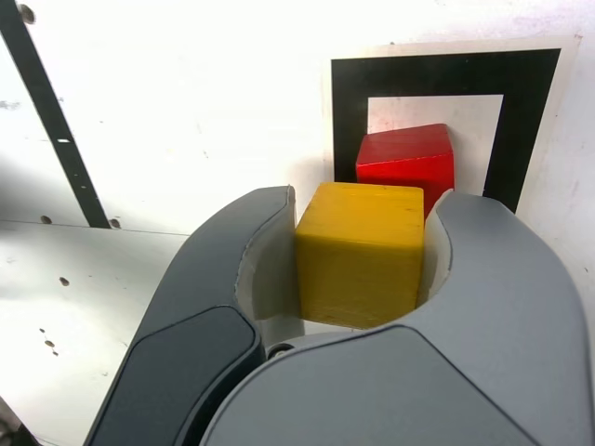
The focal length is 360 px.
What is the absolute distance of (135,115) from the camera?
0.708 feet

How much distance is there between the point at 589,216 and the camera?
7.29 inches

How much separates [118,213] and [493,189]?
24.3cm

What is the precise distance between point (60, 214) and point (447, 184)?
274mm

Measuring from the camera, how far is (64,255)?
302mm

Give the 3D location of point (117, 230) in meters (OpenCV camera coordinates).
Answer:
(-0.133, 0.006, 0.271)

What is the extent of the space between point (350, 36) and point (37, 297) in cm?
36.3

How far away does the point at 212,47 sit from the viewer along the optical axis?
0.606 feet

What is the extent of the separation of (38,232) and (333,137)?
0.257m

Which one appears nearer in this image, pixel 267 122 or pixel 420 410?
pixel 420 410

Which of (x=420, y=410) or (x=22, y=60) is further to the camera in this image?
(x=22, y=60)

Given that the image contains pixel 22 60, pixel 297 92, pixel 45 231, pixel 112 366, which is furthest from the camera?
pixel 112 366

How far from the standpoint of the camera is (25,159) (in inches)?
10.02

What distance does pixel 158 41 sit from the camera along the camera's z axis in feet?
0.621

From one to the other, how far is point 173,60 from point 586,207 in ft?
0.747

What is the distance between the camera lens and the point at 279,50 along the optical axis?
178 mm

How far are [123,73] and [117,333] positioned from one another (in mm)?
248

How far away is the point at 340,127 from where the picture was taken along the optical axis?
7.53 inches

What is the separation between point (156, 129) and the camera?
0.713 ft

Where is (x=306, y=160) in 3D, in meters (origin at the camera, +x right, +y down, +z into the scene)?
(0.007, -0.036, 0.205)

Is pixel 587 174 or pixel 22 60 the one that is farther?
pixel 22 60

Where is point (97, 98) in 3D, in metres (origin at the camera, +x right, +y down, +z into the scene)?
(-0.118, -0.075, 0.215)

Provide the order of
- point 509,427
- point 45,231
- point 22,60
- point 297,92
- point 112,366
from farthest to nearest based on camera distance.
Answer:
1. point 112,366
2. point 45,231
3. point 22,60
4. point 297,92
5. point 509,427
